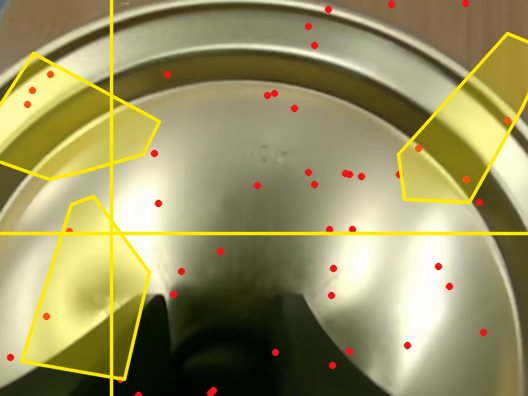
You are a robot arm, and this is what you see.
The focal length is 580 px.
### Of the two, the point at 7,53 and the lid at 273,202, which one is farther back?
the point at 7,53

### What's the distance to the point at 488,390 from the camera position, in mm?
around 141 mm

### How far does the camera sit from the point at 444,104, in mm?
around 143 mm

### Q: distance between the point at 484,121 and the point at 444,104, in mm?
around 10 mm

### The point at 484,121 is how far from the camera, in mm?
around 141 mm

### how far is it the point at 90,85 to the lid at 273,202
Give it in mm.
around 56 mm

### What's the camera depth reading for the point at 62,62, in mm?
around 151 mm

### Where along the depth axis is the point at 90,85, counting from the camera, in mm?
around 151 mm

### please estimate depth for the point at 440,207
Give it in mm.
around 146 mm

